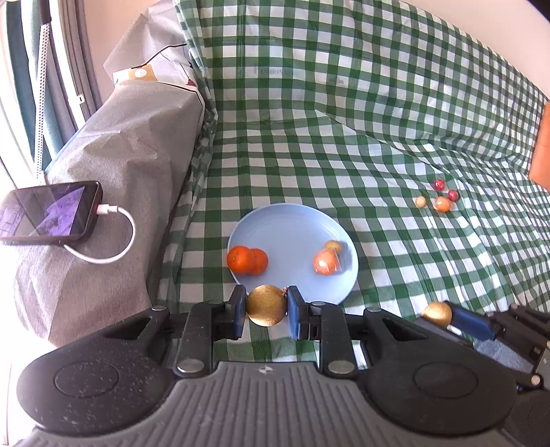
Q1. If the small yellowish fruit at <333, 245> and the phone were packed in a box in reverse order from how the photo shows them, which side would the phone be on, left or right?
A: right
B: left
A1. A

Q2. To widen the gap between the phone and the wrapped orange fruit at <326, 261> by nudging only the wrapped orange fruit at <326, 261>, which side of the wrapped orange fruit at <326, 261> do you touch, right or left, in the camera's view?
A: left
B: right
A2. A

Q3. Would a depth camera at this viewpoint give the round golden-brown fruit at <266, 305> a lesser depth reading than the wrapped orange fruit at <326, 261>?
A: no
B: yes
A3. B

